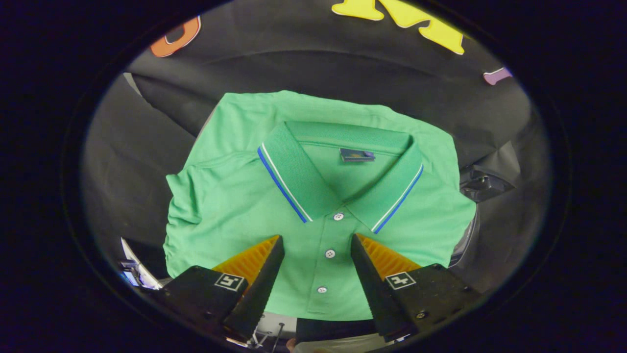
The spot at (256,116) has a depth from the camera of 15.7 centimeters.
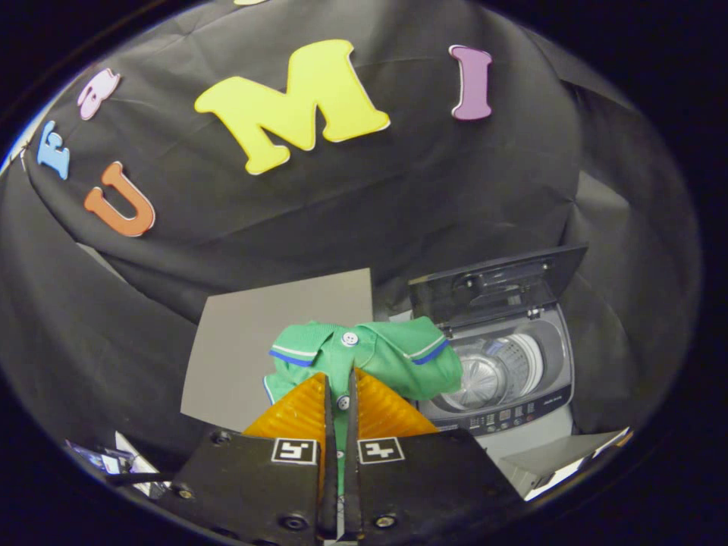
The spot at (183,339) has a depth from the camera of 89.1 centimeters.
